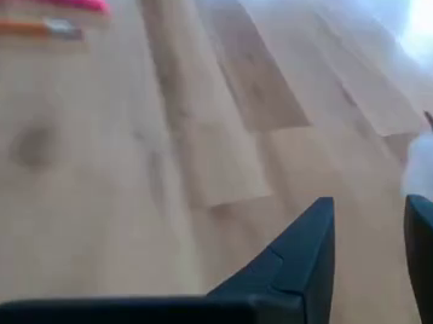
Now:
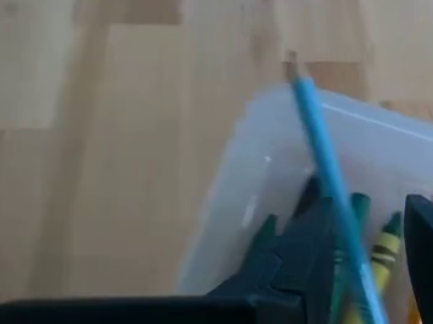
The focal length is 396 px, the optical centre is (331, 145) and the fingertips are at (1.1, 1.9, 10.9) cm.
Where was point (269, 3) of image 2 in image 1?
[355, 105]
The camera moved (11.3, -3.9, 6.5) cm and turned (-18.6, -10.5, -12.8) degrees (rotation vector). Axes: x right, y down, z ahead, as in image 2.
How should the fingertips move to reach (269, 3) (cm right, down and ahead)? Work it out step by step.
Same point in image 1: (355, 105)
Lens distortion: small
Corrected for the turn = (355, 105) rotated by (18.6, 10.5, 12.8) degrees = (460, -21)
Disparity in x = 460 - 269 = 191 px
Pixels from centre = 460 - 331 = 129 px
Depth = (focal length * move right - pixels from centre * move ahead) / disparity = (396 * 11.3 - 129 * 6.5) / 191 = (4474.8 - 838.5) / 191 = 3636.3 / 191 = 19.0 cm
Right of the camera = (x - centre x) * depth / focal length = (269 - 331) * 19.0 / 396 = -3.0 cm
Down from the camera = (y - centre y) * depth / focal length = (3 - 145) * 19.0 / 396 = -6.8 cm
Offset = (right, down, depth) - fingertips = (-3.0, -6.8, 19.0) - (1.1, 1.9, 10.9) = (-4.1, -8.7, 8.1) cm
Would the fingertips close on that exact spot? no
